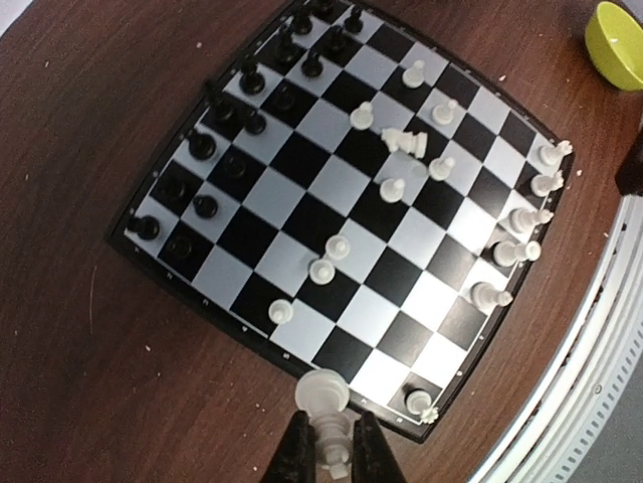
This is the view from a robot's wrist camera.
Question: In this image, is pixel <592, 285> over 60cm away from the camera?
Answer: No

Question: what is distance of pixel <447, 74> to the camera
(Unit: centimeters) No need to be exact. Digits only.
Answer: 24

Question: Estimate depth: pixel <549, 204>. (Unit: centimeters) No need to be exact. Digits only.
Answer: 24

